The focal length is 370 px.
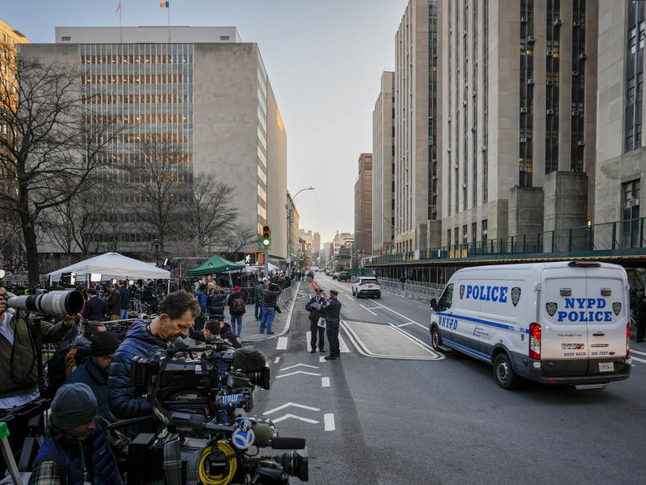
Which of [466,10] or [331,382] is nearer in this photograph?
[331,382]

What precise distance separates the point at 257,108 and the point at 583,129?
182ft

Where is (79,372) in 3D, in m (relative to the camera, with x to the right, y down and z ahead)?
(-2.31, 1.23, 3.53)

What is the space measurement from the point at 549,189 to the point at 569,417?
2936cm

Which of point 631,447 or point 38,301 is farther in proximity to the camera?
point 631,447

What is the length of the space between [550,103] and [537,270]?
37.7 meters

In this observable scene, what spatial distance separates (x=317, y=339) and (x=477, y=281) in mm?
6280

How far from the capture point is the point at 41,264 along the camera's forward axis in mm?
44054

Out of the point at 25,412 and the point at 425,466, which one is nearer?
the point at 25,412

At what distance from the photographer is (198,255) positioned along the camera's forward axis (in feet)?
109

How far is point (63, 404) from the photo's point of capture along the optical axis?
240 centimetres

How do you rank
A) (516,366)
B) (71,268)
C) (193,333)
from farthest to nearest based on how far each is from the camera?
(71,268), (193,333), (516,366)

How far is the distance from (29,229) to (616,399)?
59.2 feet

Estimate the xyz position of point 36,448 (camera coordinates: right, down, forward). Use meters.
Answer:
(-2.57, 1.85, 3.35)

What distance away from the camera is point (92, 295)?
1261 cm

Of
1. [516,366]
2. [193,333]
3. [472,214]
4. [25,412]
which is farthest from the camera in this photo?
[472,214]

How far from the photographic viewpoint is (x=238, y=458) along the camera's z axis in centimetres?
259

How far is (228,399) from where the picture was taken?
2.67 m

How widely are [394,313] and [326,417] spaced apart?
15.6 m

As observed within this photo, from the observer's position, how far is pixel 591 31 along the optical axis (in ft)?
116

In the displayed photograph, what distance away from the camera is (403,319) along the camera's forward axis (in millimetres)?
18459

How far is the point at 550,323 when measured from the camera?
648 cm

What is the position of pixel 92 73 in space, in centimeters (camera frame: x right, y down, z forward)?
(-4297, -3152, 6931)
